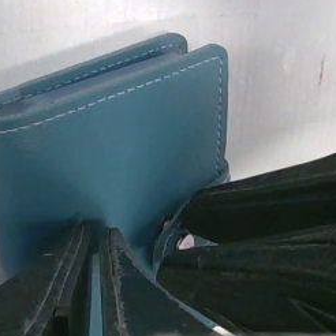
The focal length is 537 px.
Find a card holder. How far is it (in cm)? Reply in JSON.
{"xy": [103, 149], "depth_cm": 14.7}
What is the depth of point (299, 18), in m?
0.20
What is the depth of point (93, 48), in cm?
15.0
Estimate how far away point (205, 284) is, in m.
0.14
